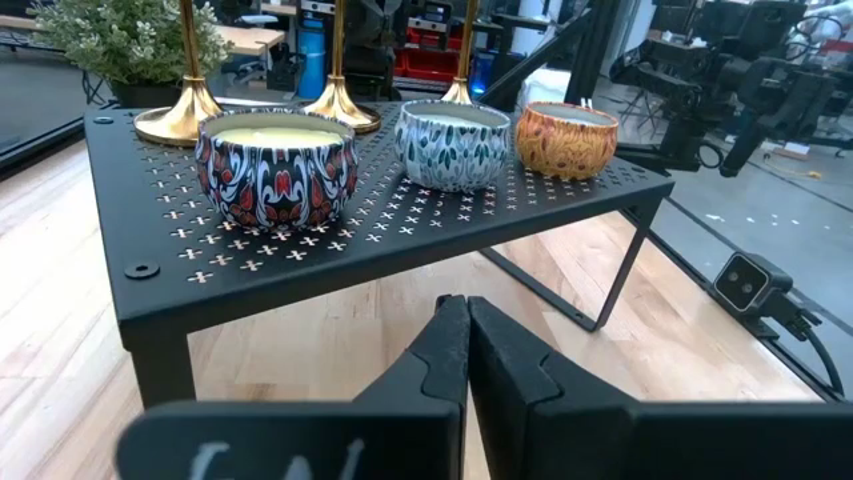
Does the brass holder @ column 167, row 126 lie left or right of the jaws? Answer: Left.
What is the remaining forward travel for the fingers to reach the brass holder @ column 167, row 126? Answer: 14.7 centimeters.
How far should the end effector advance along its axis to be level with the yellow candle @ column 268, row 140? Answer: 6.4 centimeters.
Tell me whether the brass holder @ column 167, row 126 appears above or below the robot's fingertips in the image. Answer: Above.
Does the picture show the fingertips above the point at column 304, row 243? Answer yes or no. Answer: No.
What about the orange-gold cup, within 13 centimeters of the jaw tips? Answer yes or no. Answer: No.
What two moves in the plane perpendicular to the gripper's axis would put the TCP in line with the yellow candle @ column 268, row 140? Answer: Left 7.0 centimeters; up 3.7 centimeters.
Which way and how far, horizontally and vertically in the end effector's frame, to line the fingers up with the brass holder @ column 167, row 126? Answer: Left 15.6 centimeters; up 3.6 centimeters.
